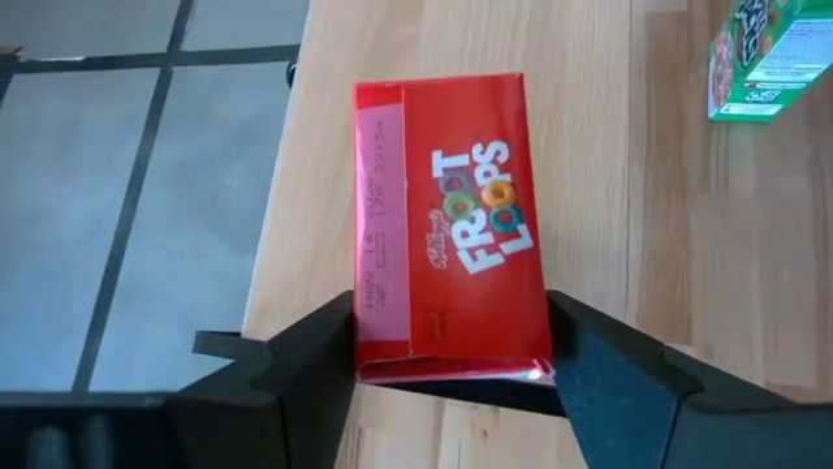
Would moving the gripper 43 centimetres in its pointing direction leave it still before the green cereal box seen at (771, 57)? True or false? False.
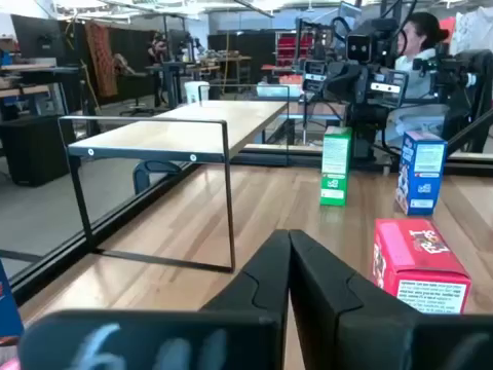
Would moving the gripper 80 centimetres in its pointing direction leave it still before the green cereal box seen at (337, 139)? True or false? False.
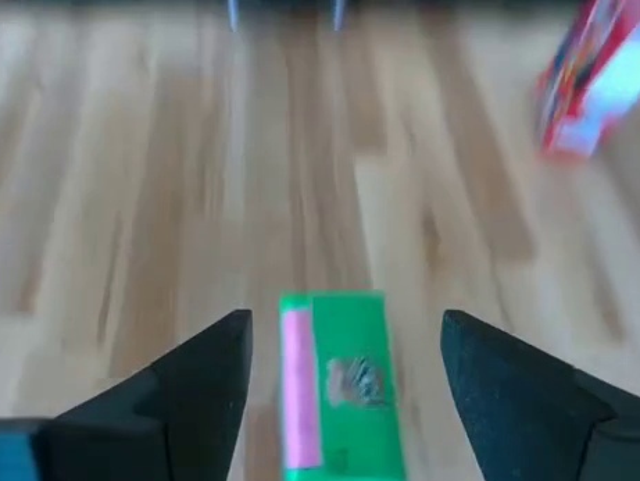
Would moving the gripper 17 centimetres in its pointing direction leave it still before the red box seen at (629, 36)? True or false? True.
